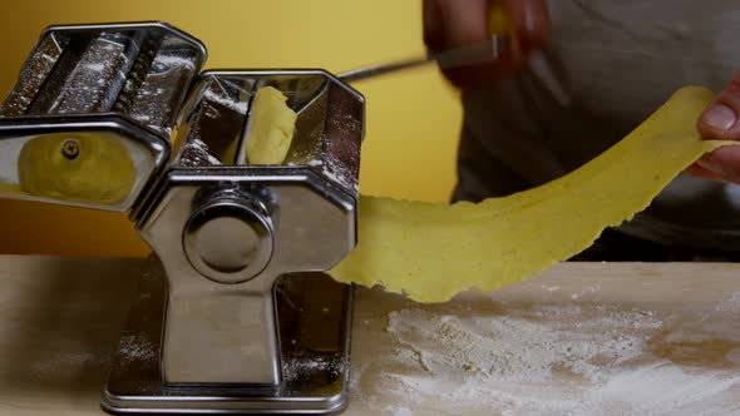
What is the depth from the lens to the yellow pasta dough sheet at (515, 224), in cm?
89.6
